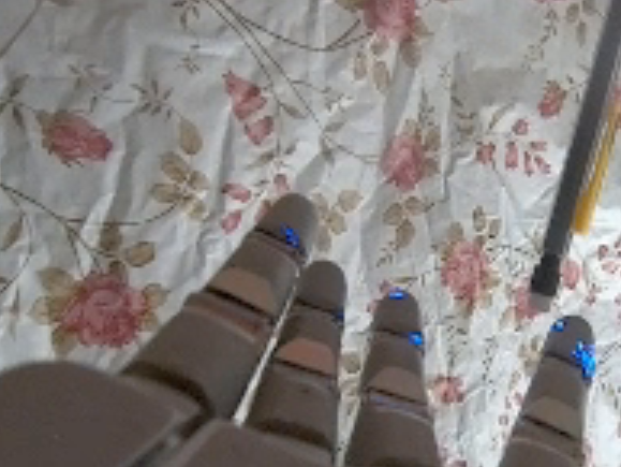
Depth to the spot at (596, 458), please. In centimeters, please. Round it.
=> 82 centimeters
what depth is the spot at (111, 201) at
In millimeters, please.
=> 575 millimeters
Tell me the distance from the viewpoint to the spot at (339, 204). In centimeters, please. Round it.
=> 65 centimeters
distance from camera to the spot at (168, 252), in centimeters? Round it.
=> 59 centimeters
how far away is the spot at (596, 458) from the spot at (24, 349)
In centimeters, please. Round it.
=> 63 centimeters
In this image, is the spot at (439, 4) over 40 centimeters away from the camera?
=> yes
